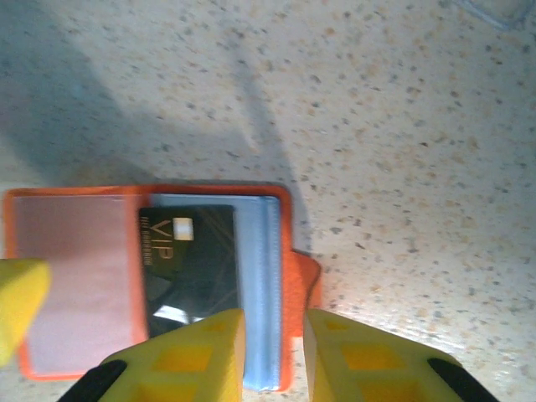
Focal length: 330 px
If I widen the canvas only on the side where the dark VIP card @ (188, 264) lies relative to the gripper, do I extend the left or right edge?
left
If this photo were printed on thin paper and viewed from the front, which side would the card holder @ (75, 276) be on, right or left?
left
